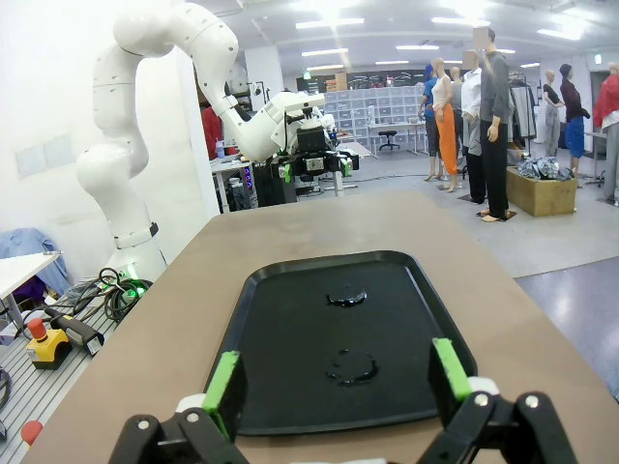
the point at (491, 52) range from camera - 235.1 centimetres.
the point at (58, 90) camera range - 167.1 centimetres.
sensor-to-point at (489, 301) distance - 38.4 centimetres.
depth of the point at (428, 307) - 39.9 centimetres.
